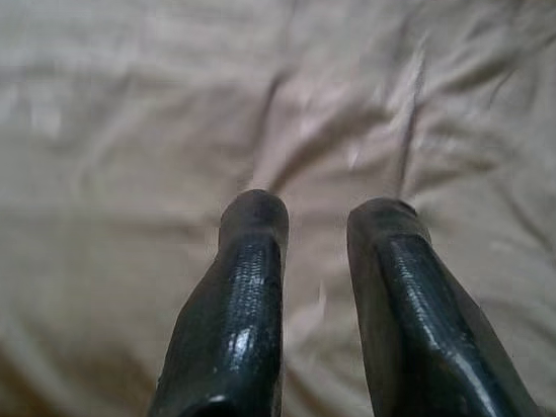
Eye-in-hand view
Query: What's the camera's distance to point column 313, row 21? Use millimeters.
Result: 430 millimeters.
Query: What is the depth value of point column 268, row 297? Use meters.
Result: 0.064 meters.
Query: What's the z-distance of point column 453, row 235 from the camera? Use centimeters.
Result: 33.7 centimeters.
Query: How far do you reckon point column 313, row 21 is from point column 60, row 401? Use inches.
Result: 16.0 inches.
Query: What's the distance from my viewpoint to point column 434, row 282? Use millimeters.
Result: 62 millimeters.
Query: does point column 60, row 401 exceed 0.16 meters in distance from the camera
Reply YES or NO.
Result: YES.
